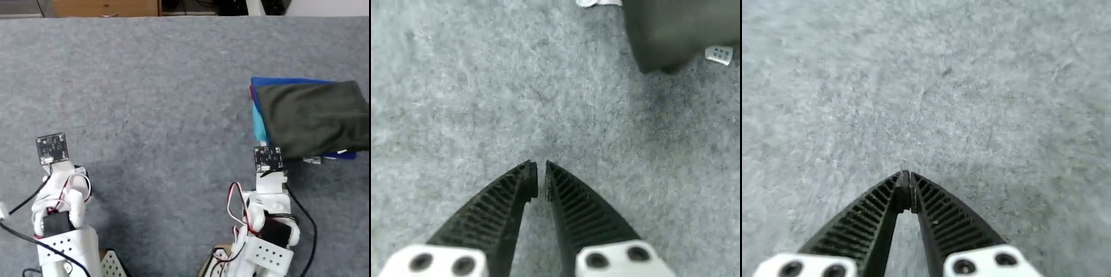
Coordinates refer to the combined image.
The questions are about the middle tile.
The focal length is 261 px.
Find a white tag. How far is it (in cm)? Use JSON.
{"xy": [720, 55], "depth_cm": 14.8}
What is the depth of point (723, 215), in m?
0.15
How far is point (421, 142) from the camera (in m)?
0.13
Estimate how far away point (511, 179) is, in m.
0.12
